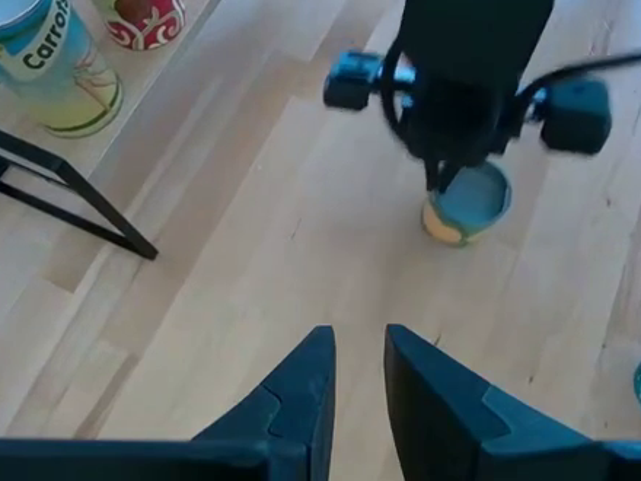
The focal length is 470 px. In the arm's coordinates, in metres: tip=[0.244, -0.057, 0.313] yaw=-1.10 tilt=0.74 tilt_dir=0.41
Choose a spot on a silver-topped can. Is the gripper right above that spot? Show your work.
Silver-topped can: pixel (24, 34)
Going straight down, the gripper lands at: (307, 426)
Error right in the picture ≈ -0.165 m
Error up in the picture ≈ 0.193 m
Picture right, in the arm's axes = (cos(yaw), sin(yaw)) = (cos(-1.10), sin(-1.10)) = (0.454, -0.891)
Picture up, in the arm's axes = (-sin(yaw), cos(yaw)) = (0.891, 0.454)
Move = error right × picture right + error up × picture up = -0.165 × (0.454, -0.891) + 0.193 × (0.891, 0.454) = (0.097, 0.235) m
Target = tip + move = (0.244, -0.057) + (0.097, 0.235) = (0.341, 0.178) m
Length of the move = √(0.097² + 0.235²) = 0.254 m
Lined up (within 0.02 m)? 0.254 ≥ 0.02, so no
